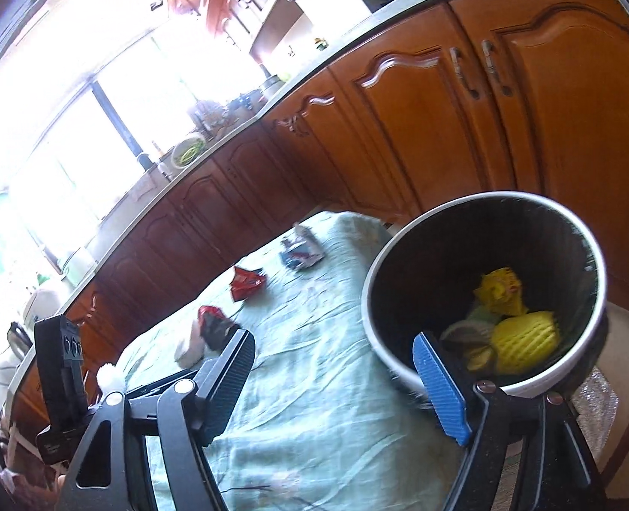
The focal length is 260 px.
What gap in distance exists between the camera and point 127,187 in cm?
176.3

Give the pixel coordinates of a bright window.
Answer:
(89, 119)

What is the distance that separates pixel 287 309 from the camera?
0.325 meters

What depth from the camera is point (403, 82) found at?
498 millimetres

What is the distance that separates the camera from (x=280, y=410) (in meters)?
0.211

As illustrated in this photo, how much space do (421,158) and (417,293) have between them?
1.807 feet

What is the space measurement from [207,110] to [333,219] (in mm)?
1722

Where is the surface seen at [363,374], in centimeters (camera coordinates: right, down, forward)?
(3.9, 9.7, 19.7)

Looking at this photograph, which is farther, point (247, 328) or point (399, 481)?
point (247, 328)

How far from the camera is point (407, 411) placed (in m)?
0.169

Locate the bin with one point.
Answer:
(591, 312)

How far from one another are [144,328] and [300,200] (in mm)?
1377

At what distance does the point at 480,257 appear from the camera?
0.250 m

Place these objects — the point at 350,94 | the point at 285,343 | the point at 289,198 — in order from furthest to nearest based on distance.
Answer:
the point at 289,198 > the point at 350,94 > the point at 285,343

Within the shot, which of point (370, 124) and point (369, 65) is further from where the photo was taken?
point (370, 124)

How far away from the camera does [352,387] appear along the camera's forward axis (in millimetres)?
192

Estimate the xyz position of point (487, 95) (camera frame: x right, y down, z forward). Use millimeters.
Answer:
(320, -309, 352)

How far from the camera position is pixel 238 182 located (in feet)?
4.957

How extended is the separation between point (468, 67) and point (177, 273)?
1698 mm
